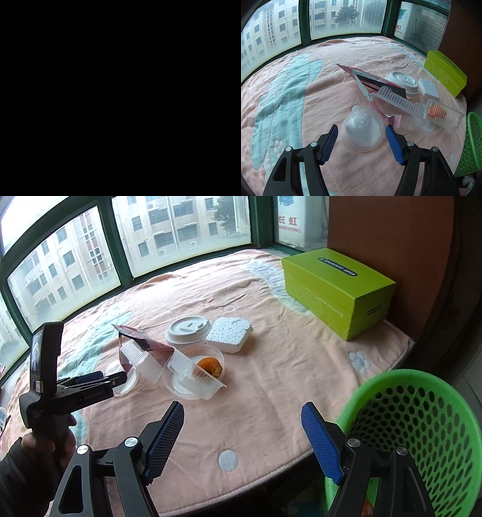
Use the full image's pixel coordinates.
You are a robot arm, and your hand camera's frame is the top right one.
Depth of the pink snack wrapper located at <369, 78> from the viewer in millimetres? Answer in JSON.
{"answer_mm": 133}
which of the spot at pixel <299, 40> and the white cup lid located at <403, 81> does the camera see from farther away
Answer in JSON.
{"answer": "spot at pixel <299, 40>"}
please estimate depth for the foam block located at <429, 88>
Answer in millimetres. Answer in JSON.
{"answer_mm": 190}
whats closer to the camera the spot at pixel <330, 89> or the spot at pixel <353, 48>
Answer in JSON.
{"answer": "spot at pixel <330, 89>"}
